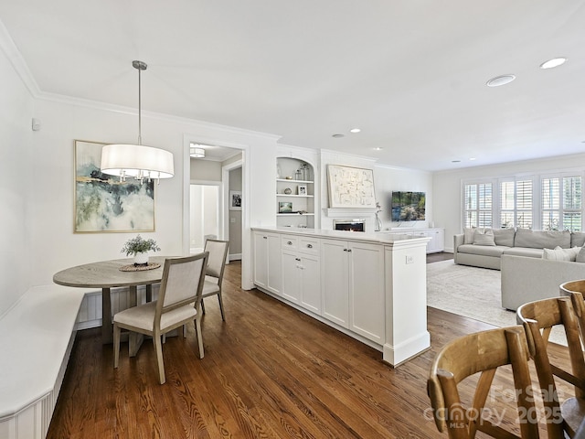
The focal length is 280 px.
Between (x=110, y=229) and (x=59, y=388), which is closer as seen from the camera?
(x=59, y=388)

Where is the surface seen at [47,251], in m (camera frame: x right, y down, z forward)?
(-2.69, 0.36, 3.04)

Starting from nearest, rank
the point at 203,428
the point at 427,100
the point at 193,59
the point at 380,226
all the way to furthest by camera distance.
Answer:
1. the point at 203,428
2. the point at 193,59
3. the point at 427,100
4. the point at 380,226

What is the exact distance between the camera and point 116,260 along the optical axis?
3.10 metres

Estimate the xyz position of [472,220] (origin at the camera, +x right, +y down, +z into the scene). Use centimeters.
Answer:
(530, 4, 816)

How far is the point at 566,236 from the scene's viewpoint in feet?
17.8

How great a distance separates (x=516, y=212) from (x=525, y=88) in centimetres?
565

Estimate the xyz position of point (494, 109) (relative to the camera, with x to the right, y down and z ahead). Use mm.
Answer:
(2587, -1407, 3533)

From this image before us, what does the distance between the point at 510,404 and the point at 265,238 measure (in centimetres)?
318

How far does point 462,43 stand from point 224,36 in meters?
1.83

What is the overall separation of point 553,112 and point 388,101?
91.9 inches

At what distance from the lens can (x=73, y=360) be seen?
241cm

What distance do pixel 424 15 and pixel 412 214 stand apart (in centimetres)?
697

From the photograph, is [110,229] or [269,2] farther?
[110,229]

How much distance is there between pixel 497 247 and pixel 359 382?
582 centimetres

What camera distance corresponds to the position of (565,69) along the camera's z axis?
2555mm

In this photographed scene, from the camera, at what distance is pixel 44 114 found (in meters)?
3.03

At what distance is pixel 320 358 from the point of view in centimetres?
241

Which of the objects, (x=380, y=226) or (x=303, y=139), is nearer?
(x=303, y=139)

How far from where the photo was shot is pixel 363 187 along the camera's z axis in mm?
6508

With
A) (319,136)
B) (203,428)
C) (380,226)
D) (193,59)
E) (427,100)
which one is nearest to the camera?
(203,428)

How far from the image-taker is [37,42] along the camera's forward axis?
217 centimetres

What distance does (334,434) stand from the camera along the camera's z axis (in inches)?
62.6
